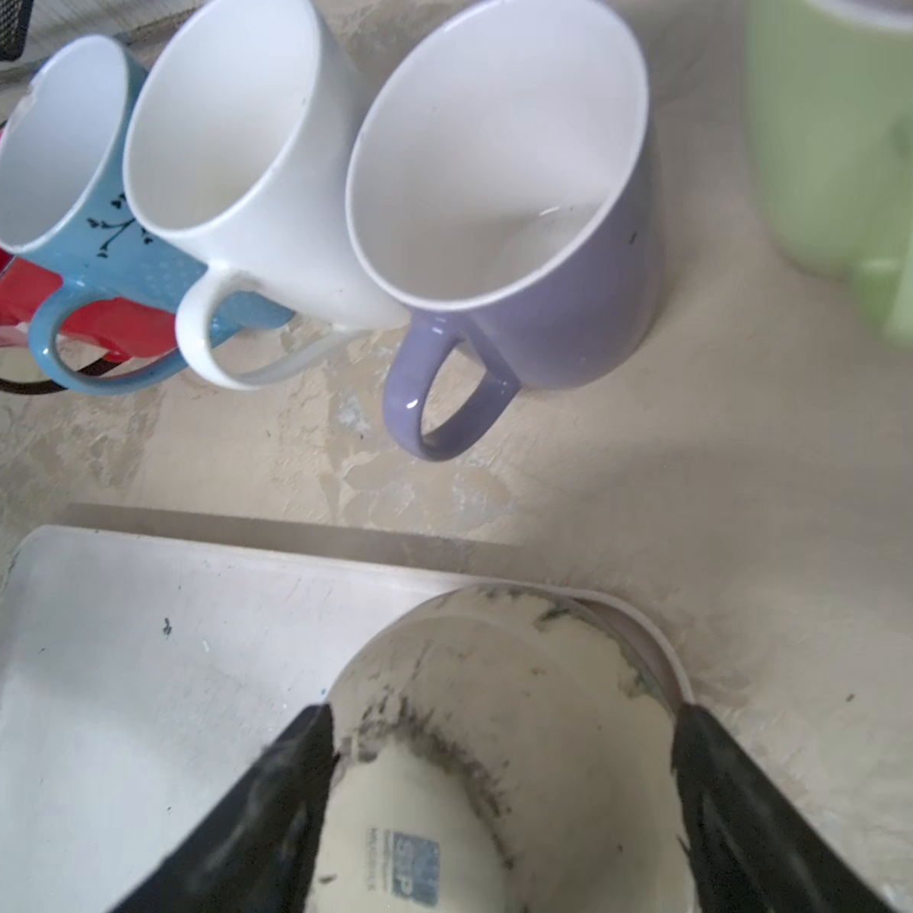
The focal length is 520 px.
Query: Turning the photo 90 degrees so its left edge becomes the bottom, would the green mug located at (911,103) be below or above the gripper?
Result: above
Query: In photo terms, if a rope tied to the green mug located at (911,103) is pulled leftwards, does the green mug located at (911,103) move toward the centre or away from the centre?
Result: toward the centre
